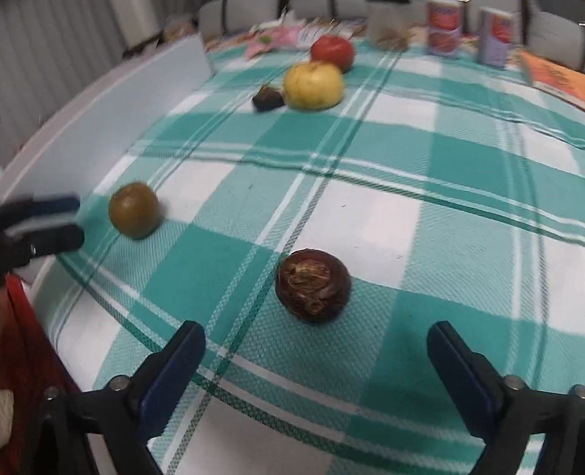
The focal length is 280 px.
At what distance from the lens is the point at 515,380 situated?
57 mm

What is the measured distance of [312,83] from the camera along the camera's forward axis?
26.2cm

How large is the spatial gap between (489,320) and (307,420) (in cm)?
11.5

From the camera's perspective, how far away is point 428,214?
0.18 m

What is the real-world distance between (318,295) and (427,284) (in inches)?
2.64

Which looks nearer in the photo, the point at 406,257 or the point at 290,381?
the point at 290,381

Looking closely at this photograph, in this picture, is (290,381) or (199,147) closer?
(290,381)

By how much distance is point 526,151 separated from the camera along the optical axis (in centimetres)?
19.9

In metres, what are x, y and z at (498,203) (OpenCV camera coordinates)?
(0.158, -0.028, 0.172)

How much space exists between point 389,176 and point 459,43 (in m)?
0.40

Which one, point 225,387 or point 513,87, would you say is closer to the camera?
point 225,387

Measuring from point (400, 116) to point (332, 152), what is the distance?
95 mm

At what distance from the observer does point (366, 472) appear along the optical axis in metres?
0.10

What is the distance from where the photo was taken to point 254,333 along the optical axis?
15.4cm

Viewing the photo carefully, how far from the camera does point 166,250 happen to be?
20.9cm

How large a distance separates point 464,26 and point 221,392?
1.38 m

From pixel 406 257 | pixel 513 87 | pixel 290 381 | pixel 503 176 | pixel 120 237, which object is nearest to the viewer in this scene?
pixel 290 381

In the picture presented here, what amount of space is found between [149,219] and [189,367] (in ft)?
0.51

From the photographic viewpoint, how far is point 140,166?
31.1 cm

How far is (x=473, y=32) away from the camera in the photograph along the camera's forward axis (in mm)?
751

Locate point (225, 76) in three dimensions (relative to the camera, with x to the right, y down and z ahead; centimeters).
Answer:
(-13.1, -30.3, 45.5)

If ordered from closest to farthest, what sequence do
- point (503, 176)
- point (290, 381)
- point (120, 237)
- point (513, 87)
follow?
point (290, 381)
point (503, 176)
point (120, 237)
point (513, 87)

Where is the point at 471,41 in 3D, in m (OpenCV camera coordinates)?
(0.653, -0.758, 0.697)
